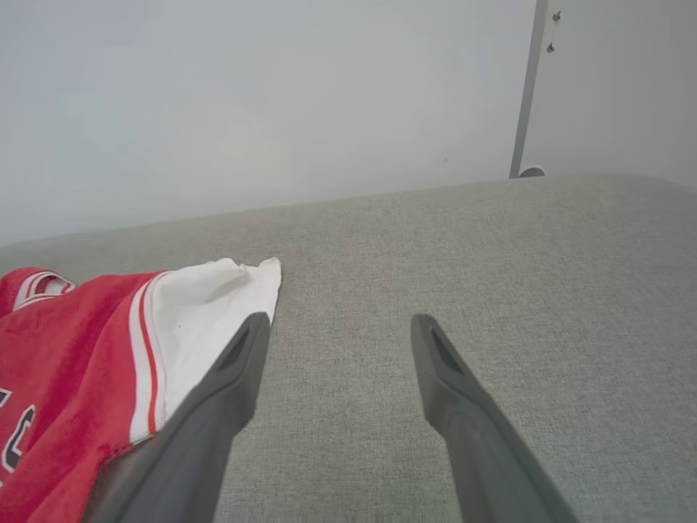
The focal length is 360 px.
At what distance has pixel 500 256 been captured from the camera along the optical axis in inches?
11.12

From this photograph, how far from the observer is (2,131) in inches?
18.91

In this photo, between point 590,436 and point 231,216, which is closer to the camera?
point 590,436

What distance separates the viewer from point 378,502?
169 millimetres

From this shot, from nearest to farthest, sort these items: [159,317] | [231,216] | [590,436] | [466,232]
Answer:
[590,436] → [159,317] → [466,232] → [231,216]

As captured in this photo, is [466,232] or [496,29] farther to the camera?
[496,29]

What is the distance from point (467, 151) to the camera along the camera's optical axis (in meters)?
0.53

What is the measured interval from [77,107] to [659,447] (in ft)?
2.20

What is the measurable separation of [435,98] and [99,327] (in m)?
0.46

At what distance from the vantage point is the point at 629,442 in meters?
0.17

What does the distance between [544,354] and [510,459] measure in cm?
17.3

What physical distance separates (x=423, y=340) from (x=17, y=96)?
63.9 cm

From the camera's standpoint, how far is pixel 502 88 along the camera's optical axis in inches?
18.64

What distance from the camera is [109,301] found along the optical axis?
24.1cm

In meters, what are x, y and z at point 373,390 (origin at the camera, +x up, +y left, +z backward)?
(-0.074, -0.014, -0.207)

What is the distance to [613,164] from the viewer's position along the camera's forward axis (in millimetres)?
581

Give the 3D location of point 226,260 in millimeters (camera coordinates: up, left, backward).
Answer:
(1, 93, -271)

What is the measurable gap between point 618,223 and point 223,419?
0.35 meters

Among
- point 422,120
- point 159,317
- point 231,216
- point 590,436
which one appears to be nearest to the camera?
point 590,436

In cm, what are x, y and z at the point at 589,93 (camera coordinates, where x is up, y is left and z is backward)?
(24.1, -34.6, -51.5)

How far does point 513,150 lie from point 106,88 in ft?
1.86

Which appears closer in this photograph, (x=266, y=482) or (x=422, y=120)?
(x=266, y=482)

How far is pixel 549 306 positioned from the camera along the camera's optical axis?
0.786 ft
